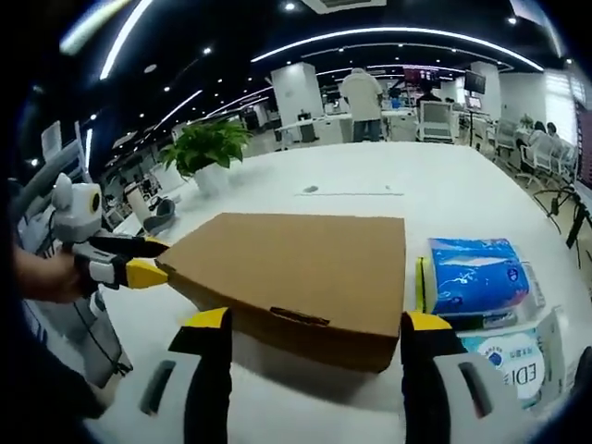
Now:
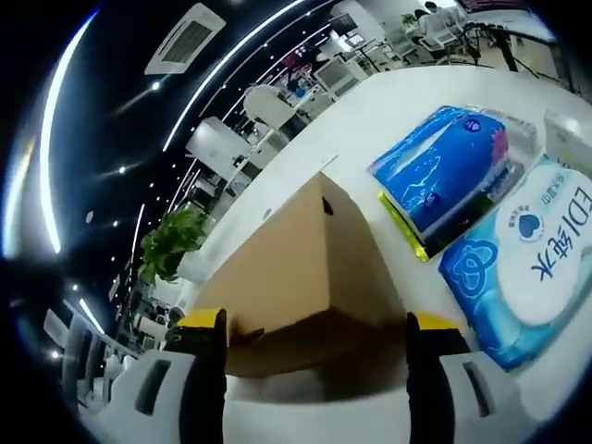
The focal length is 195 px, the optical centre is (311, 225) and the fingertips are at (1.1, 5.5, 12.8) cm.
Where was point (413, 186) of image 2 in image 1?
[451, 281]
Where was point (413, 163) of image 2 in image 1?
[462, 267]
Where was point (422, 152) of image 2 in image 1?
[472, 264]
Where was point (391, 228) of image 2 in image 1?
[413, 288]
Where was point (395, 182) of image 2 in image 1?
[443, 269]
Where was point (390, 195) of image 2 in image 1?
[433, 274]
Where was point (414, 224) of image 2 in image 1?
[435, 305]
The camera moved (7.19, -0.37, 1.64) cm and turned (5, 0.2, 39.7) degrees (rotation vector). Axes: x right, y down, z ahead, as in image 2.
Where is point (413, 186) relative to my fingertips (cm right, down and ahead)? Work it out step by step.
Match in image 1: (451, 281)
Lens distortion: too large to triangulate
Estimated depth ≈ 13.9 cm
Right of the camera ≈ 8.2 cm
Down from the camera ≈ -3.1 cm
Offset = (right, down, depth) - fingertips = (8.2, -3.1, 13.9) - (1.1, 5.5, 12.8) = (7.1, -8.6, 1.1) cm
Between the fingers? no
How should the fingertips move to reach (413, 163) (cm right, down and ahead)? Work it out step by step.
Match in image 1: (462, 267)
Lens distortion: too large to triangulate
Estimated depth ≈ 14.6 cm
Right of the camera ≈ 8.9 cm
Down from the camera ≈ -5.4 cm
Offset = (right, down, depth) - fingertips = (8.9, -5.4, 14.6) - (1.1, 5.5, 12.8) = (7.8, -10.9, 1.8) cm
Between the fingers? no
